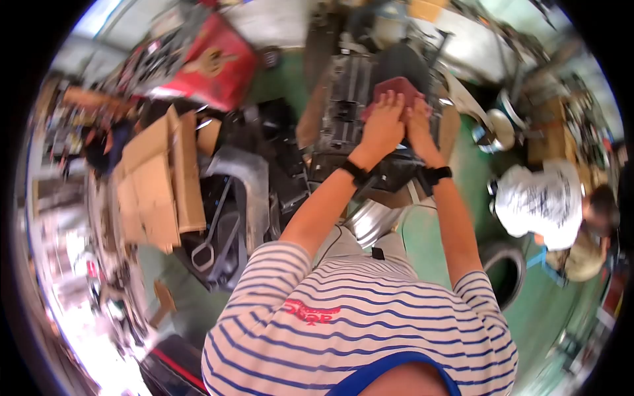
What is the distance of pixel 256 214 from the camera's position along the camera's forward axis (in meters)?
1.117

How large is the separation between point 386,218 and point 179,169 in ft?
3.846

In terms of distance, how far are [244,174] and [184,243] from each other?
2.345 ft

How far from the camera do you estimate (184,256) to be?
4.068ft

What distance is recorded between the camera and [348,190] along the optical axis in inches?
14.85

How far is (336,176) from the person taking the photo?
37.3cm

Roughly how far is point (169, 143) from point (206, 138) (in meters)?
0.367

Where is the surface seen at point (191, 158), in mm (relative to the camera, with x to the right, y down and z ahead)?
(-784, -318, 988)

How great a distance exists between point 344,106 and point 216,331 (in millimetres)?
587

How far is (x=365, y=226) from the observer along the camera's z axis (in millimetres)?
1017

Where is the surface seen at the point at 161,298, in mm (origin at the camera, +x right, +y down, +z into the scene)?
(-1644, 873, 1425)

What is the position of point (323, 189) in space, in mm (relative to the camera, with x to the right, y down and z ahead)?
(-1, -41, 369)

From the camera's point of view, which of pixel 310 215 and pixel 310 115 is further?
pixel 310 115

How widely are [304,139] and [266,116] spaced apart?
67.7cm

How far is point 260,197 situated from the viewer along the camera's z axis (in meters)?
1.118

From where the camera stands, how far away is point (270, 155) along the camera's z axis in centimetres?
119.9

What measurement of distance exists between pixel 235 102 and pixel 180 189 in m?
0.794

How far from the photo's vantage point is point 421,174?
416 mm

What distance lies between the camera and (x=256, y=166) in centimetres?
109.6
